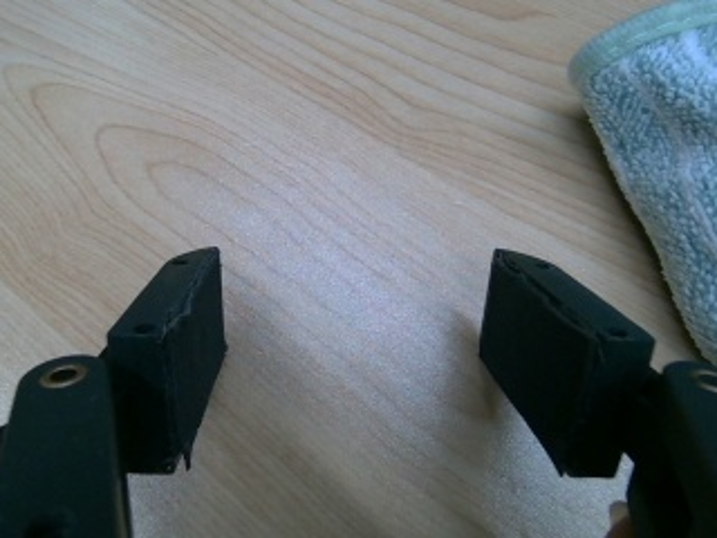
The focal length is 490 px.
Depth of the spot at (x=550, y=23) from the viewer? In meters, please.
Around 0.168 meters
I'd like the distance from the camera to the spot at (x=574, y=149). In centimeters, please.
Around 14.0 centimeters
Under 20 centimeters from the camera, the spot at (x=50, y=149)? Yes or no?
Yes
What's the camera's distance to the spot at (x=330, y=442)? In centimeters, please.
Around 9.6 centimeters
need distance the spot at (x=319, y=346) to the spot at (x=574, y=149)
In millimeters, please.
Around 91 millimeters
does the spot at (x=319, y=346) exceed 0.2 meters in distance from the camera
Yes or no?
No
